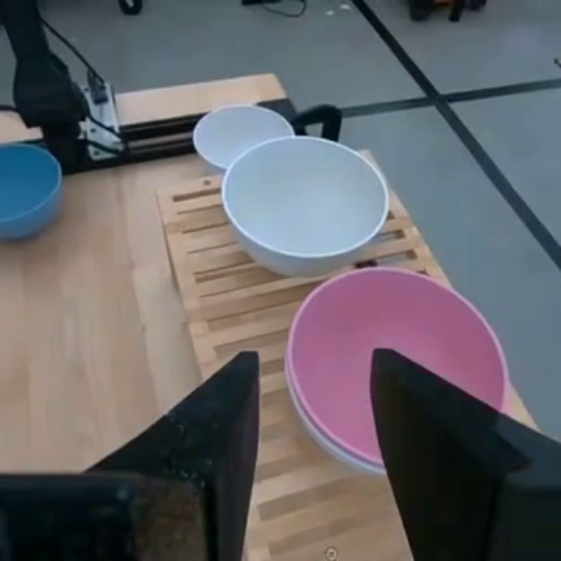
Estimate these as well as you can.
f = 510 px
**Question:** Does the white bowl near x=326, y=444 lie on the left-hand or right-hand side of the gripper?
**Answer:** I'm going with right.

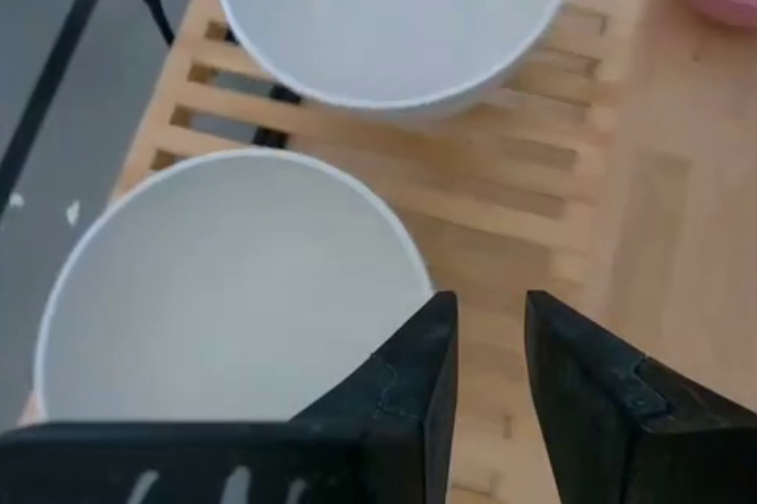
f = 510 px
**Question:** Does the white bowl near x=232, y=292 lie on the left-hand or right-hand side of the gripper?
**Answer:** I'm going with left.

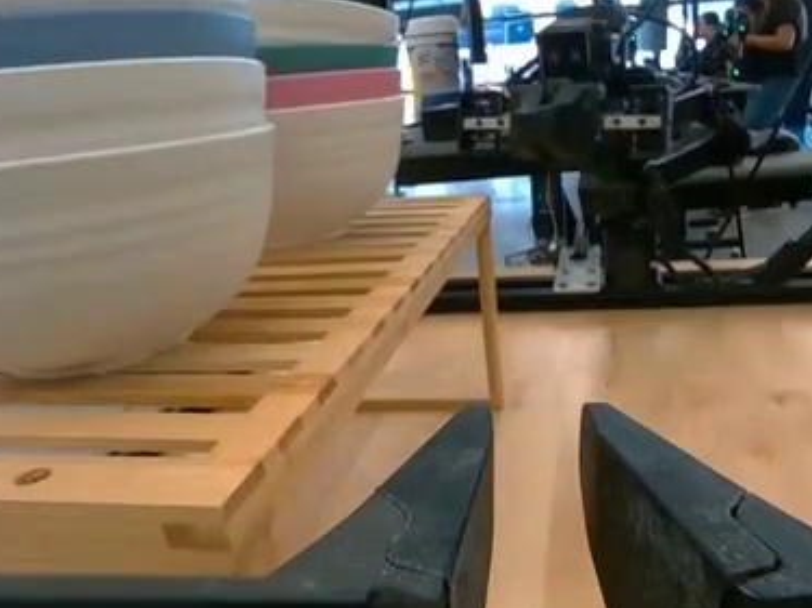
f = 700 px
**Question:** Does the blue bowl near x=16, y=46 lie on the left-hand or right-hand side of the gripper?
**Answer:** I'm going with left.

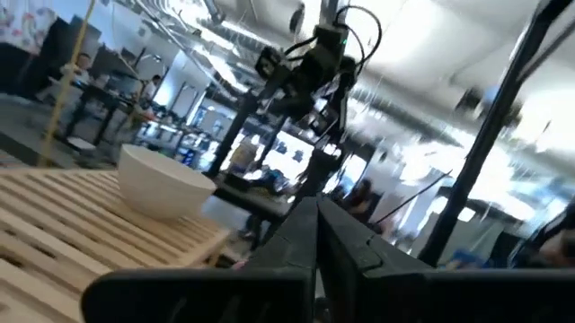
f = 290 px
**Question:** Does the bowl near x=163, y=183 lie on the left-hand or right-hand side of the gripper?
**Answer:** I'm going with left.

